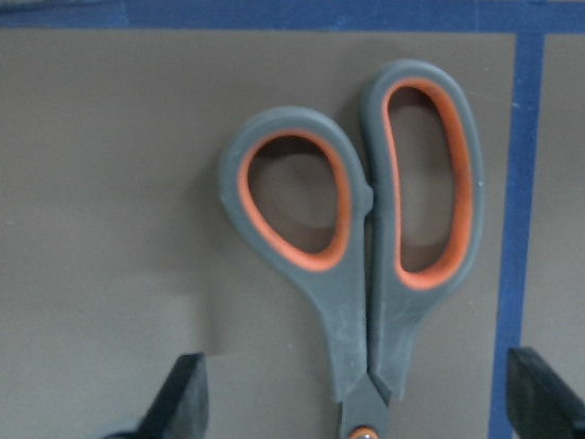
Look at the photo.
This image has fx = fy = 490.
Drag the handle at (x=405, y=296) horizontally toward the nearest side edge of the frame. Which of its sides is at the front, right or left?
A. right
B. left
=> A
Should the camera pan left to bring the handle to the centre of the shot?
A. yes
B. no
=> B
